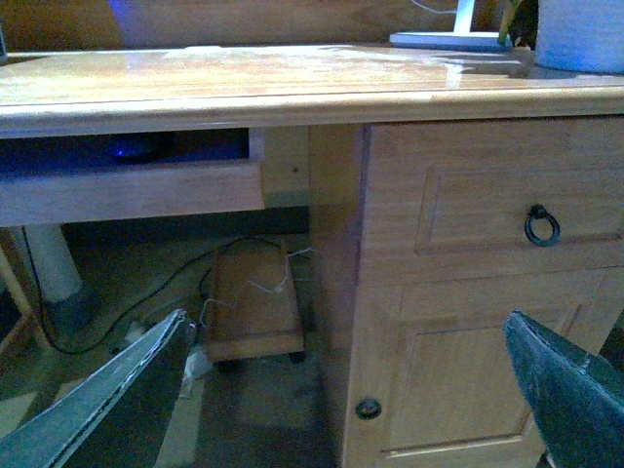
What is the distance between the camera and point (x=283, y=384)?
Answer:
Relative to the camera, point (x=283, y=384) sits at a depth of 93.2 cm.
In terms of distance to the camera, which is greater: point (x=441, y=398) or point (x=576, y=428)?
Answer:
Seen from the camera, of point (x=441, y=398) and point (x=576, y=428) the further one is point (x=441, y=398).
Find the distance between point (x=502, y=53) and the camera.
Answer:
In camera coordinates, point (x=502, y=53) has a depth of 57.5 cm.
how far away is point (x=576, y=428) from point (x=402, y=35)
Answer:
The Euclidean distance from point (x=402, y=35) to point (x=576, y=428) measures 72.3 cm.
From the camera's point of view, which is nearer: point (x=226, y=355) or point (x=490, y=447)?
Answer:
Measured from the camera, the closer of point (x=226, y=355) and point (x=490, y=447) is point (x=490, y=447).
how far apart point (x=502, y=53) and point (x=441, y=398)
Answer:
Point (x=502, y=53) and point (x=441, y=398) sit about 53.5 cm from each other.
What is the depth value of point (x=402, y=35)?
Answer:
From the viewpoint of this photo, point (x=402, y=35) is 67.5 cm away.
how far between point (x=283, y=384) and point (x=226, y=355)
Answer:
Measured in 3D, the distance from point (x=283, y=384) to point (x=226, y=355) is 15.3 cm.
